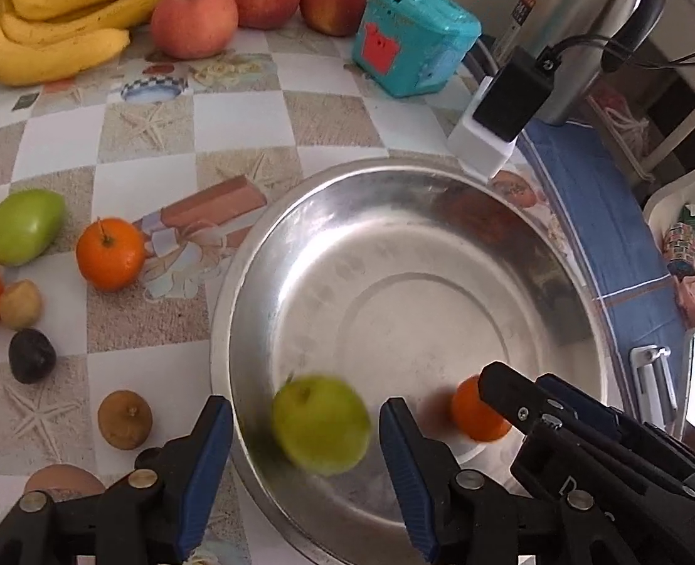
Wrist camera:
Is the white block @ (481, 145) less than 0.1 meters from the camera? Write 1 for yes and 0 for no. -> 0
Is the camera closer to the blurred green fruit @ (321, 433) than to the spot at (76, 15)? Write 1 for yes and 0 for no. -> 1
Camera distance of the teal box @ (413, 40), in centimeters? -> 25 centimeters from the camera.
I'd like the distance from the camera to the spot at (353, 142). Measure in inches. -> I'd estimate 10 inches.
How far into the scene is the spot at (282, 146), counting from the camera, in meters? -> 0.24 meters or so.
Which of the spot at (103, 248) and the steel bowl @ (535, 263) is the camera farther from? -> the steel bowl @ (535, 263)
